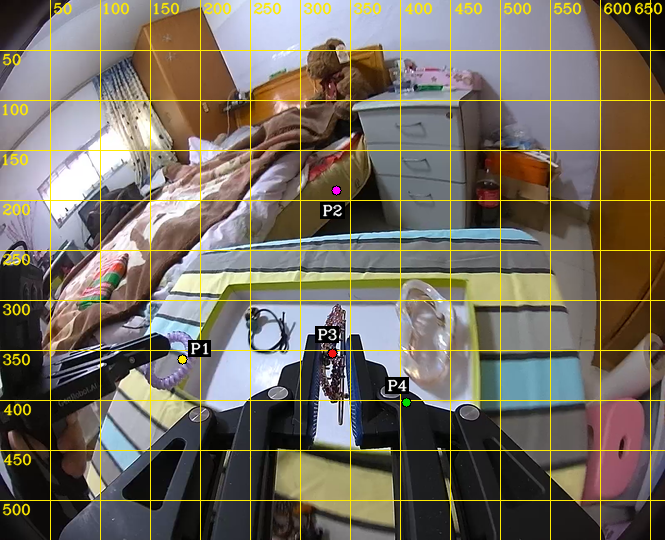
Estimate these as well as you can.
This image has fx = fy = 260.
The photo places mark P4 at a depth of 7.4 centimeters.
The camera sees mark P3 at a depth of 11.7 centimeters.
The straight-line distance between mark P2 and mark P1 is 78.1 centimeters.
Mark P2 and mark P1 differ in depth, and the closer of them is mark P1.
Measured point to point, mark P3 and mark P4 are 4.9 centimeters apart.
